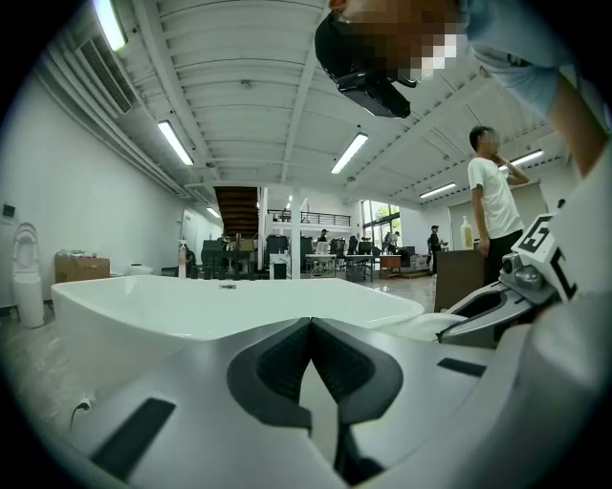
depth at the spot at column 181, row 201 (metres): 3.55
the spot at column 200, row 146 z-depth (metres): 2.01
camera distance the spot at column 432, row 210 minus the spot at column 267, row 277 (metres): 1.07
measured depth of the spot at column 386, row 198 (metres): 4.45
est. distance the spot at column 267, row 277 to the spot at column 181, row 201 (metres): 3.67
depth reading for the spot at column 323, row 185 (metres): 3.94
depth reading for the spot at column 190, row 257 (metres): 2.98
